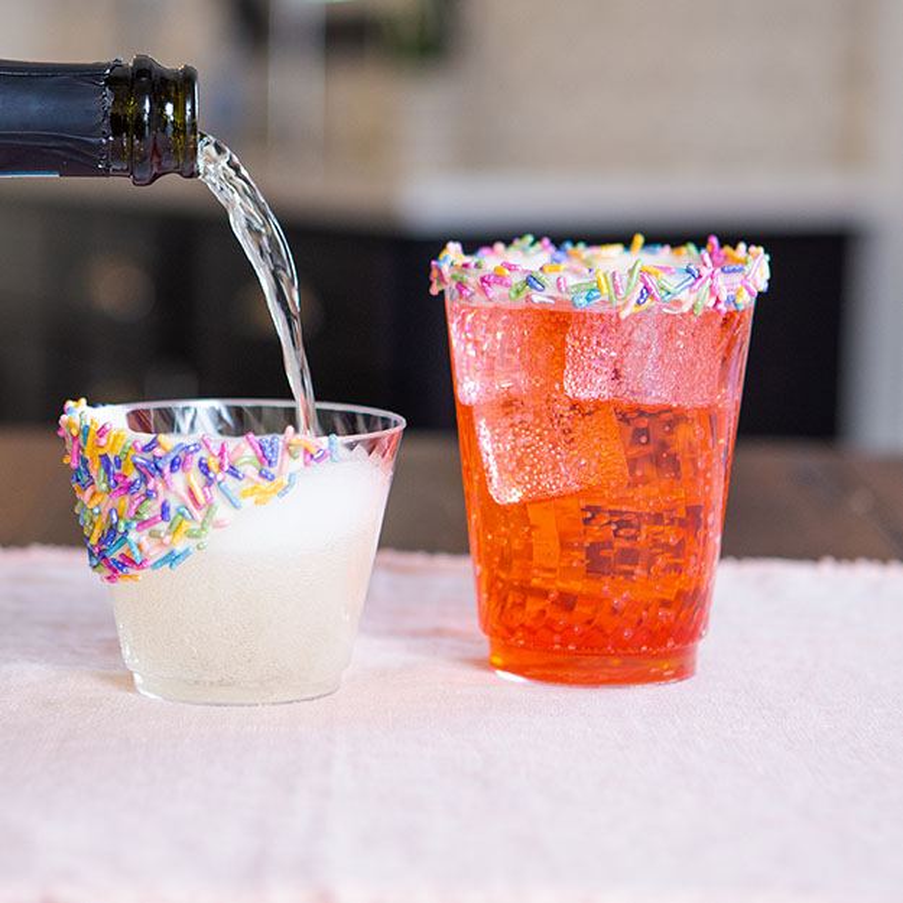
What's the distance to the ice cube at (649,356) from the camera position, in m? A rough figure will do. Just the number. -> 0.59
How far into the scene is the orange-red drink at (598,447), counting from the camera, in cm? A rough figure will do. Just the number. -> 59
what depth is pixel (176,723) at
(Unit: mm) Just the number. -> 558
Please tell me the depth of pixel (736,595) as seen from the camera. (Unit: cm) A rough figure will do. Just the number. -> 70
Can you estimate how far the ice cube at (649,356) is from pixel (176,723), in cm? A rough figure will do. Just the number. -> 14
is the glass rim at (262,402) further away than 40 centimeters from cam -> Yes.
